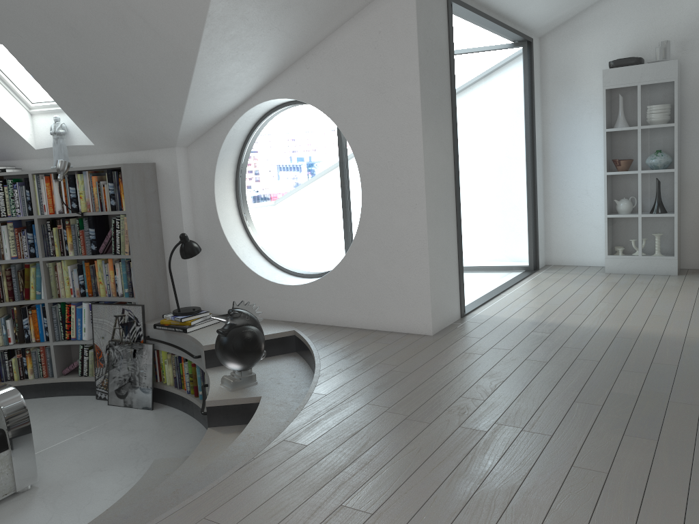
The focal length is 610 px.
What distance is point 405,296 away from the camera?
430 centimetres

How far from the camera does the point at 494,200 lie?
2775 centimetres

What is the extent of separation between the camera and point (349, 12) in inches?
163

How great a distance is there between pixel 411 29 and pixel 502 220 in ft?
80.8

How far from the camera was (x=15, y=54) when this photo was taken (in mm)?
4356

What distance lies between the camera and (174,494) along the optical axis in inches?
104

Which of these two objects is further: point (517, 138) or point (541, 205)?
point (517, 138)

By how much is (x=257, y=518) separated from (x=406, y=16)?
3192 mm

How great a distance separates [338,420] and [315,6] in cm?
256

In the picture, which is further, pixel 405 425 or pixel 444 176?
pixel 444 176

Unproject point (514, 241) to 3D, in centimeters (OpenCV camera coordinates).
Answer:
(753, -12, 2765)

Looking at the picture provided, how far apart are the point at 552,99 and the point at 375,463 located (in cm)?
514

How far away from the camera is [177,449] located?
428cm

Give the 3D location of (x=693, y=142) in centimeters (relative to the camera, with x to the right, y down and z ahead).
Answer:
(332, -98, 583)

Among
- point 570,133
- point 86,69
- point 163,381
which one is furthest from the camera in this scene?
point 570,133

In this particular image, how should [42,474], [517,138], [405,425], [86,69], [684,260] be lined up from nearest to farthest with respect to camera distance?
[405,425]
[42,474]
[86,69]
[684,260]
[517,138]

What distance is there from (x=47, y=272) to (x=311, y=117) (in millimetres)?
30379

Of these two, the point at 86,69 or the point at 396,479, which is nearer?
the point at 396,479

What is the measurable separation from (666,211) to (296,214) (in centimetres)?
1542

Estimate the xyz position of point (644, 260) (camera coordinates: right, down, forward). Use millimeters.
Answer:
(2851, 166, 5857)

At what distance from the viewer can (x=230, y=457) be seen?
2.96 meters

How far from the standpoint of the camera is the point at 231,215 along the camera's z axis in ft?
17.4

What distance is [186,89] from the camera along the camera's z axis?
167 inches
